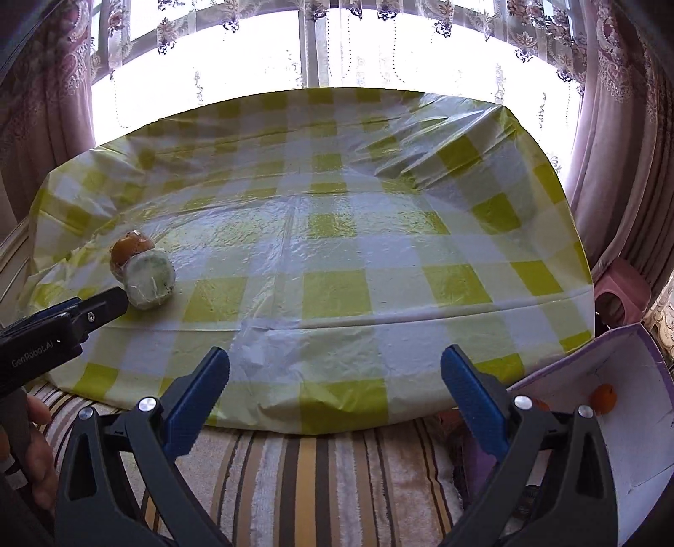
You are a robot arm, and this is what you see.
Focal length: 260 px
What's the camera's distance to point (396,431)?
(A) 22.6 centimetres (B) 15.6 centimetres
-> B
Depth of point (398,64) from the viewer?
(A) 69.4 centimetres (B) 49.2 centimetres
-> B
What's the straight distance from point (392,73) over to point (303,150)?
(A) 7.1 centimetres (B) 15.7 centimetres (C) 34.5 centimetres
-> C
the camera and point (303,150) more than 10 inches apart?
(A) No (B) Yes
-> B
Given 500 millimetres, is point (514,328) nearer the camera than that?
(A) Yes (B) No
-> A
